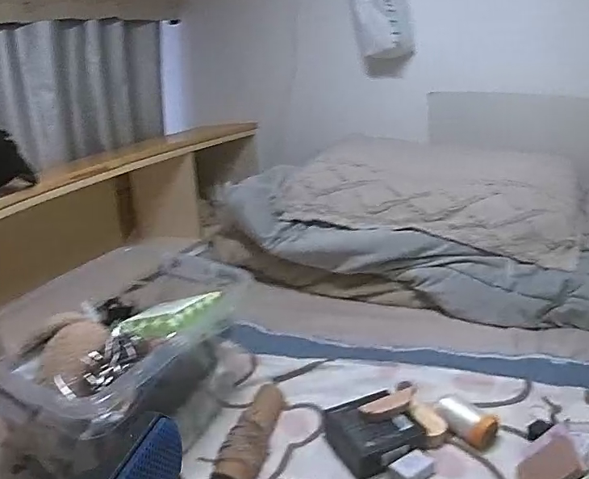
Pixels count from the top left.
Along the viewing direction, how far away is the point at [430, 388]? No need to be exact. 67 centimetres
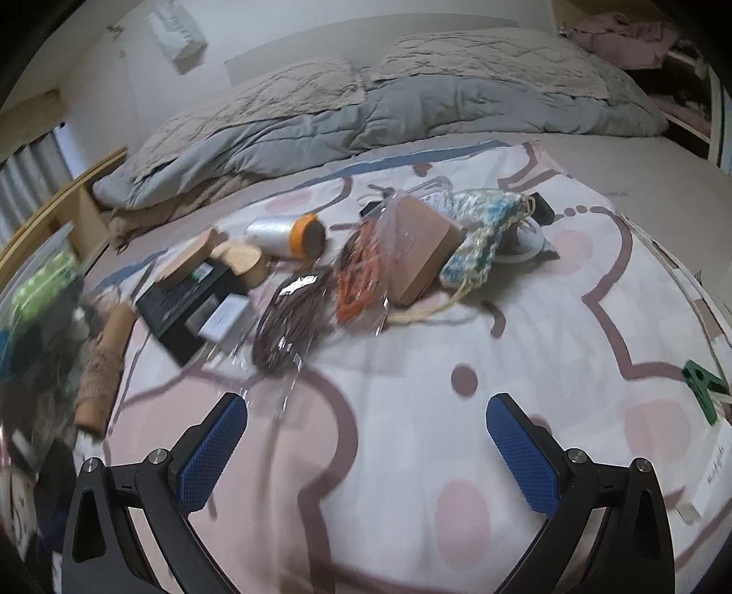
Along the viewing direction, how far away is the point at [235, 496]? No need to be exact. 13 centimetres
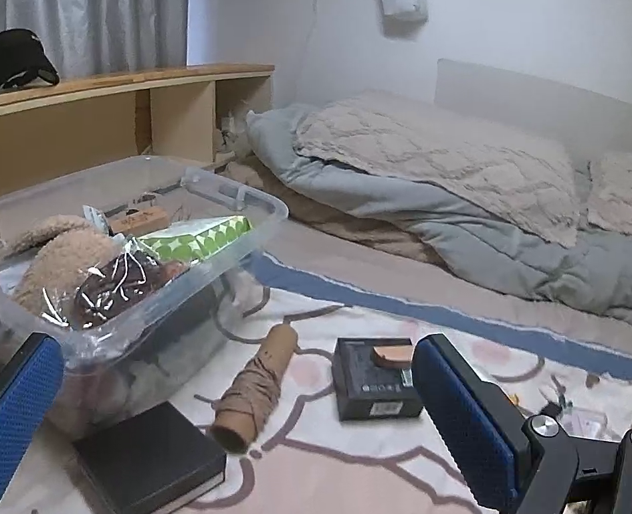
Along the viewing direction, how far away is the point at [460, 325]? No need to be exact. 61 centimetres
